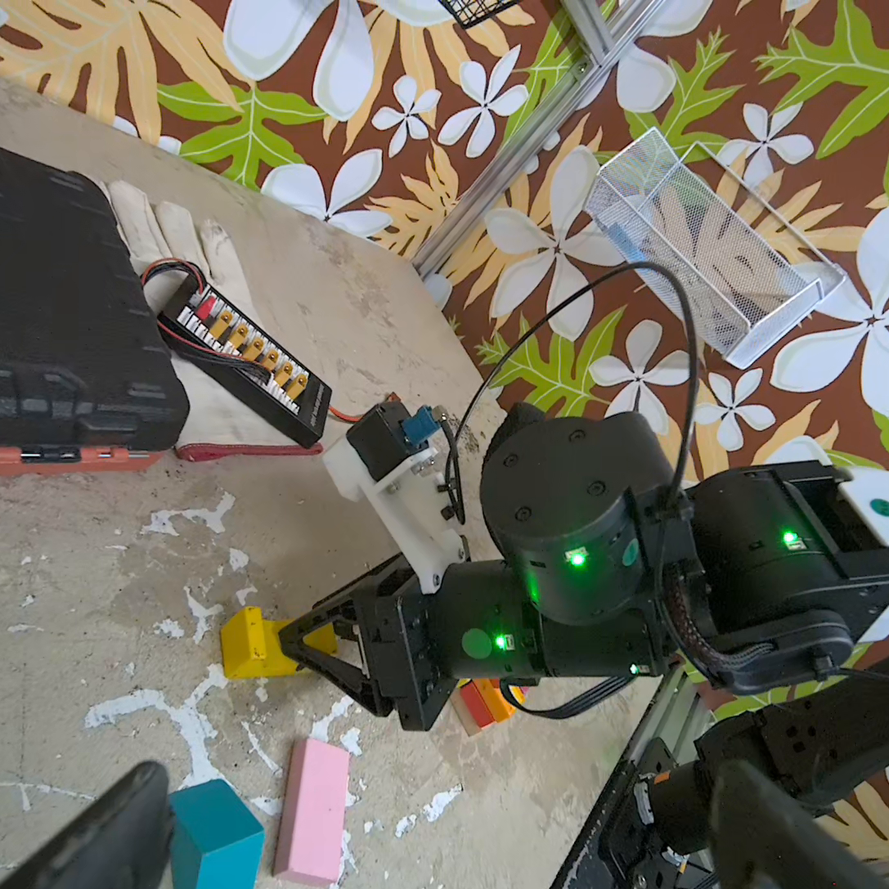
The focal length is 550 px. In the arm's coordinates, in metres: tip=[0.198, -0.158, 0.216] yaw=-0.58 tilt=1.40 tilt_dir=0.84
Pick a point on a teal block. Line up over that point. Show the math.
Teal block: at (218, 832)
Going straight down, the gripper lands: below the image
Gap right in the image ≈ 0.042 m
Gap up in the image ≈ 0.055 m
Image right, in the arm's axes = (cos(yaw), sin(yaw)) = (cos(-0.58), sin(-0.58)) = (0.836, -0.548)
Image up, in the arm's axes = (-sin(yaw), cos(yaw)) = (0.548, 0.836)
Move = gap right × image right + gap up × image up = 0.042 × (0.836, -0.548) + 0.055 × (0.548, 0.836) = (0.065, 0.023) m
Goal = tip + move = (0.198, -0.158) + (0.065, 0.023) = (0.263, -0.135) m
Length of the move = √(0.065² + 0.023²) = 0.069 m
Lined up before moving (within 0.02 m)? 0.069 ≥ 0.02, so no
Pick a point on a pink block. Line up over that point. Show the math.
Pink block: at (316, 778)
Going straight down, the gripper lands: below the image
Gap right in the image ≈ 0.090 m
Gap up in the image ≈ 0.092 m
Image right, in the arm's axes = (cos(yaw), sin(yaw)) = (cos(-0.58), sin(-0.58)) = (0.836, -0.548)
Image up, in the arm's axes = (-sin(yaw), cos(yaw)) = (0.548, 0.836)
Move = gap right × image right + gap up × image up = 0.090 × (0.836, -0.548) + 0.092 × (0.548, 0.836) = (0.126, 0.028) m
Goal = tip + move = (0.198, -0.158) + (0.126, 0.028) = (0.324, -0.130) m
Length of the move = √(0.126² + 0.028²) = 0.129 m
Lined up before moving (within 0.02 m)? 0.129 ≥ 0.02, so no
